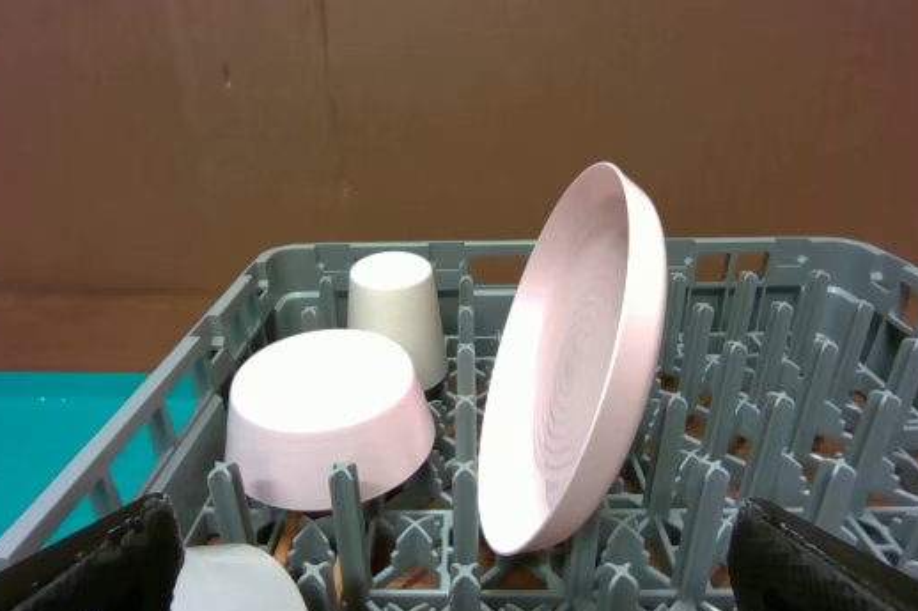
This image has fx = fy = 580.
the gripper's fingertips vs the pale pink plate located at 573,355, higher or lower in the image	Lower.
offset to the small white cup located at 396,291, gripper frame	3.8 cm to the left, 6.9 cm down, 27.4 cm forward.
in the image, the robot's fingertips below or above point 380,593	Above.
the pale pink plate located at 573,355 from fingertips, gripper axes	6.1 cm to the right, 6.9 cm down, 18.9 cm forward.
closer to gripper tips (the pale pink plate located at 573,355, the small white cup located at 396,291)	The pale pink plate.
